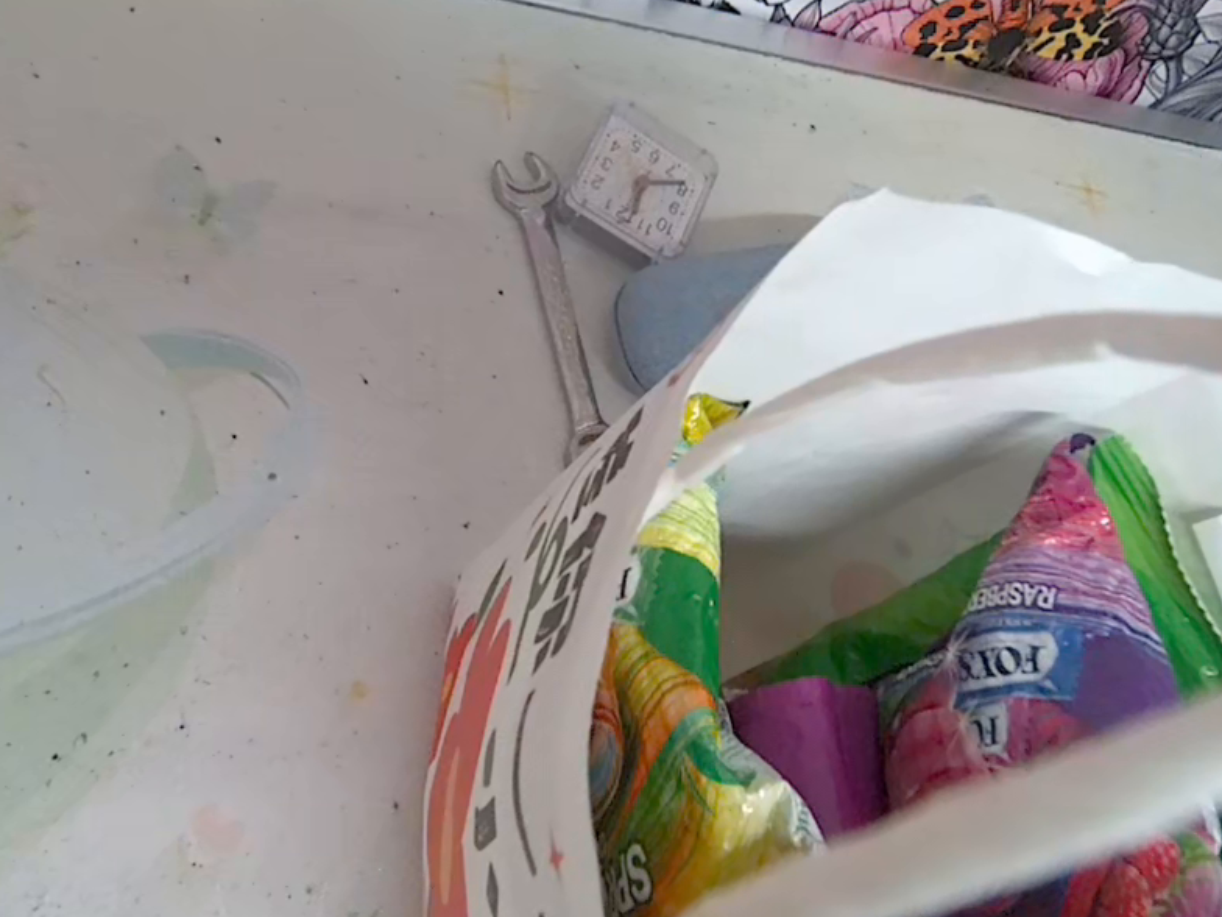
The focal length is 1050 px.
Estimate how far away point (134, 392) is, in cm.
37.4
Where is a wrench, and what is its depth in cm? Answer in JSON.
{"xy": [532, 200], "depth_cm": 47.0}
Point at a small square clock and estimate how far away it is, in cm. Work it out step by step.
Pixel: (646, 181)
Opposite edges: (583, 154), (698, 216)
Apparent size = √((698 - 583)² + (216 - 154)²) = 131 px
Actual size ≈ 5.8 cm
Depth = focal length × actual size / apparent size = 1050 × 5.8 / 131 = 46.5 cm
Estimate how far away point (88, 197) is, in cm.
39.4
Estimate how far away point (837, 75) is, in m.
0.597
